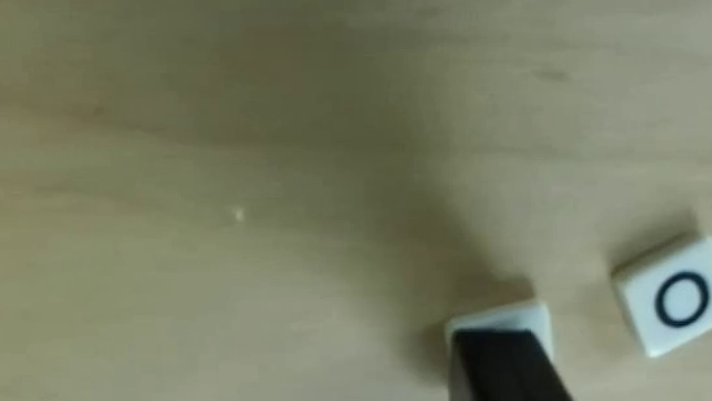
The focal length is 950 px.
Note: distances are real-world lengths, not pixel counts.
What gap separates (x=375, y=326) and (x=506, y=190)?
0.109 feet

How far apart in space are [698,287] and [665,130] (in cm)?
3.1

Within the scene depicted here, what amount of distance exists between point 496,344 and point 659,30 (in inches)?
2.33

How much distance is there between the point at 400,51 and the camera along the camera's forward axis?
155 mm

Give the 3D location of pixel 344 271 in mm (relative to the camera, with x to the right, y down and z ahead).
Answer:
(-2, 12, 165)

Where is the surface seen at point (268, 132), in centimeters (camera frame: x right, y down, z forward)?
(-1.4, -1.1, 15.4)

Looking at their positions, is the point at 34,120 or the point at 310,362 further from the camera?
the point at 310,362

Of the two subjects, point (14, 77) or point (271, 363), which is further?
point (271, 363)

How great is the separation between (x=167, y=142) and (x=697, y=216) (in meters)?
0.097

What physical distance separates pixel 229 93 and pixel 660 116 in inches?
2.96

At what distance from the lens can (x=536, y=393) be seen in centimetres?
14.1

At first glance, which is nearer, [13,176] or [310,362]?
[13,176]

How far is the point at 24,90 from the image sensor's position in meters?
0.144

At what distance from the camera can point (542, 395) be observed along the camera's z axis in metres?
0.141

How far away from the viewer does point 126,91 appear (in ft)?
0.483

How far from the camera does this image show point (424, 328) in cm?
17.2

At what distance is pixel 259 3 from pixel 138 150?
0.097 ft

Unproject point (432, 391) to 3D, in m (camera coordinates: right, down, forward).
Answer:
(0.014, 0.036, 0.176)

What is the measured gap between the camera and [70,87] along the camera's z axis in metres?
0.145

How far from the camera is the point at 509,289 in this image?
173 millimetres

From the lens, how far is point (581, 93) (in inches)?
6.48
